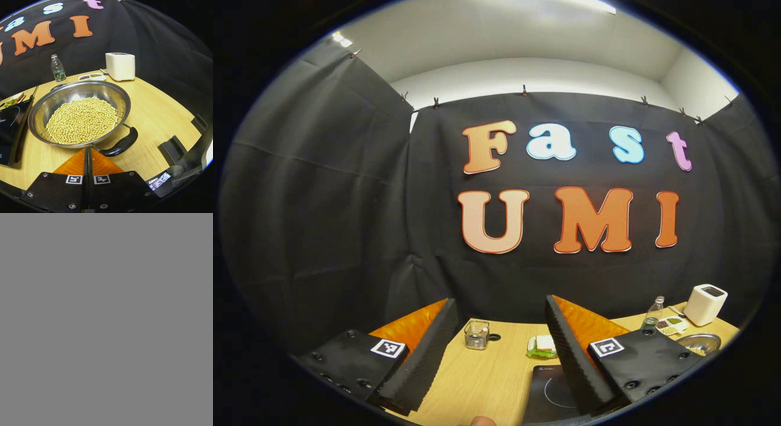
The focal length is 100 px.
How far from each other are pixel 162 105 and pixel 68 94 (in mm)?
352

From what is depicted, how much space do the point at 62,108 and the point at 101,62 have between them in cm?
67.6

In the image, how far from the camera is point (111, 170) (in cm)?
8.1

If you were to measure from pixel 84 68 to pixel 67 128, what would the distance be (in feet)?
2.275

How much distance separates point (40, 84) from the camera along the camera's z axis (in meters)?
0.657

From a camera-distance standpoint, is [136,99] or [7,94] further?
[7,94]

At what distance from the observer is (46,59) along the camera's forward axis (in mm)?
552

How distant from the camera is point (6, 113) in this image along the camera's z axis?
225 millimetres

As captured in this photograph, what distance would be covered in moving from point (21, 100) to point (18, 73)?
368mm

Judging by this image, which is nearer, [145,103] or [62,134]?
[62,134]

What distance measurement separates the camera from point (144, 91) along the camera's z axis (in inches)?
15.86

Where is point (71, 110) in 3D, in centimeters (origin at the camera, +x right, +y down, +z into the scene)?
(-11.0, 1.3, 28.0)

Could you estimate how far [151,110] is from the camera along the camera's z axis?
29.3cm

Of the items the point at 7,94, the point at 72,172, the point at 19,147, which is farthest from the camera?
the point at 7,94

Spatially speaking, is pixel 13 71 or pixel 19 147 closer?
pixel 19 147

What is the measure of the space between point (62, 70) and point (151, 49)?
0.809m

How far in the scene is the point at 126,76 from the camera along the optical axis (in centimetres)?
47.4

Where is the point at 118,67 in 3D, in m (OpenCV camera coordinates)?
(0.068, -0.223, 0.441)

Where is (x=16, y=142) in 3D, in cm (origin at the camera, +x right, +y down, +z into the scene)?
(-22.8, 11.1, 14.3)

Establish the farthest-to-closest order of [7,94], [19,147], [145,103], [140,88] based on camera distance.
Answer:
[7,94], [140,88], [145,103], [19,147]

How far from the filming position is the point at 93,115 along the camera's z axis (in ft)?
0.866

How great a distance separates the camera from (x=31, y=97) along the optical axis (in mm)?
401

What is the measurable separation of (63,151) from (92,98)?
21.5 cm
